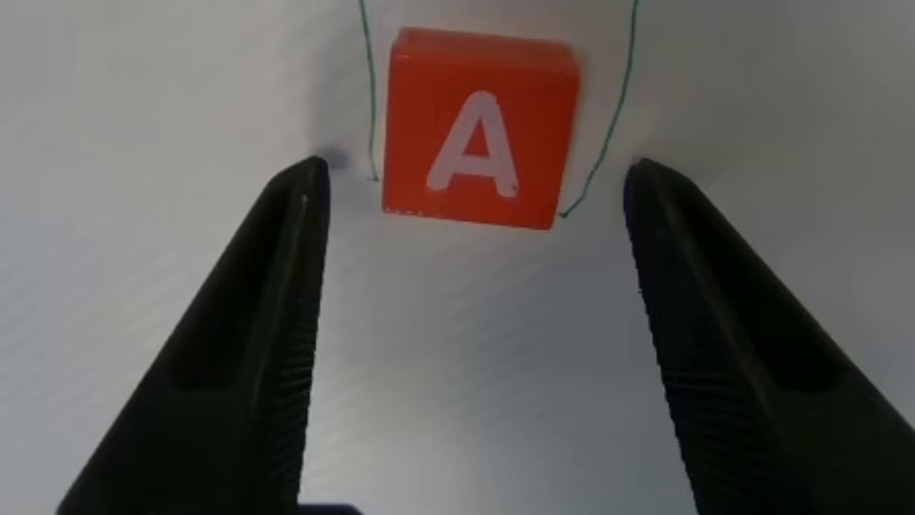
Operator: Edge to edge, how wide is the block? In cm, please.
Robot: 2.9 cm
